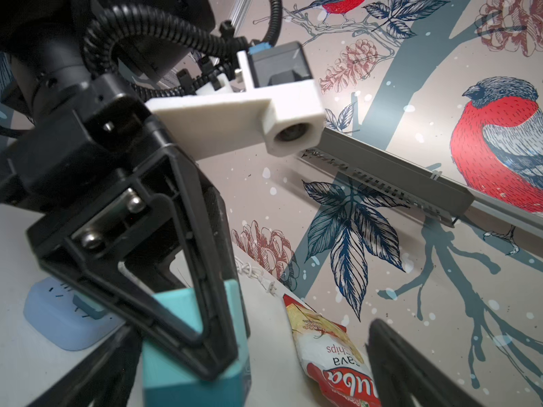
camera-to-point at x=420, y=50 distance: 60 cm.
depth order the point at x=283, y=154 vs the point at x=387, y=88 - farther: The point at x=387, y=88.
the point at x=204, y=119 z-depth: 11 cm.
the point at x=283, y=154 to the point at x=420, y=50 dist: 68 cm.
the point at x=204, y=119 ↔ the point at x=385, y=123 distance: 63 cm.
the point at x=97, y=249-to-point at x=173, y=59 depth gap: 6 cm.
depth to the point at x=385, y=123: 62 cm.
